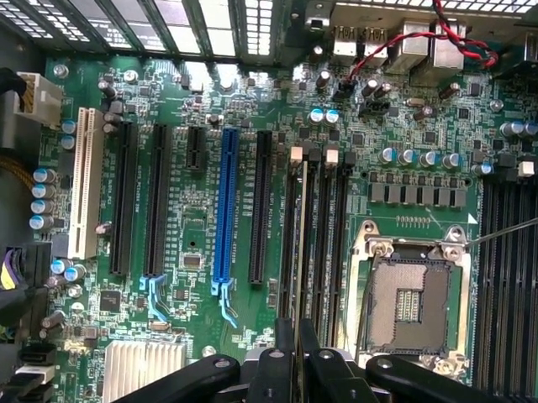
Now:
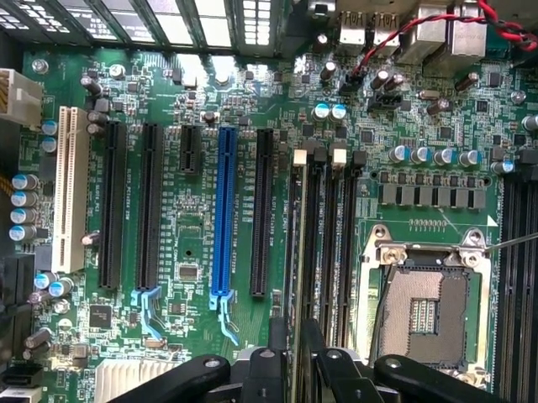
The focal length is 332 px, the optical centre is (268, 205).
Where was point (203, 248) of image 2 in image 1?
[206, 239]
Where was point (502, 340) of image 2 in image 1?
[480, 329]
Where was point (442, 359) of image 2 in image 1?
[425, 346]
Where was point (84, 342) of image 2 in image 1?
[94, 324]
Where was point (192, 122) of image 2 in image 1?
[198, 124]
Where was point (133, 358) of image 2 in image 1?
[139, 340]
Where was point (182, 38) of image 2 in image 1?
[191, 47]
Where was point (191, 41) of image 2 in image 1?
[198, 50]
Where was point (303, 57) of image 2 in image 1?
[300, 66]
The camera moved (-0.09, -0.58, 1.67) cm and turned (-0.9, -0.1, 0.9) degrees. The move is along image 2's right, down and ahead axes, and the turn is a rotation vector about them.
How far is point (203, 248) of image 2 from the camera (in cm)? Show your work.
Same point in image 1: (206, 239)
Lens distortion: small
Corrected for the turn = (206, 239) rotated by (0.9, 0.1, -0.9) degrees = (207, 235)
Disparity in y = 235 - 248 = -13 px
Pixels from centre = 235 - 205 = 30 px
Depth = (focal length * move down - pixels from centre * move ahead) / disparity = (332 * (-0.58) - 30 * 1.67) / (-13) = (-192.56 - 50.1) / (-13) = -242.66 / (-13) = 18.7 cm
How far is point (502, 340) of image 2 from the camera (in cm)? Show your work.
Same point in image 1: (480, 329)
Lens distortion: small
Corrected for the turn = (480, 329) rotated by (0.9, 0.1, -0.9) degrees = (481, 320)
Disparity in x = 481 - 502 = -21 px
Pixels from centre = 481 - 268 = 213 px
Depth = (focal length * move right - pixels from centre * move ahead) / disparity = (332 * (-0.09) - 213 * 1.67) / (-21) = (-29.88 - 355.71) / (-21) = -385.59 / (-21) = 18.4 cm
